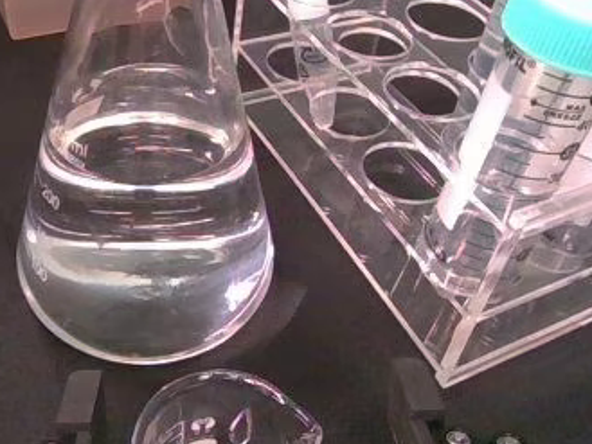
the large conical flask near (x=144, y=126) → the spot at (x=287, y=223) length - 0.106 m
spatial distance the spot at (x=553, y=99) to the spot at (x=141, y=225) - 0.110 m
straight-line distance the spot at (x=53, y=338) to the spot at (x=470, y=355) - 0.134 m
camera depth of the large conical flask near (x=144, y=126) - 0.179 m
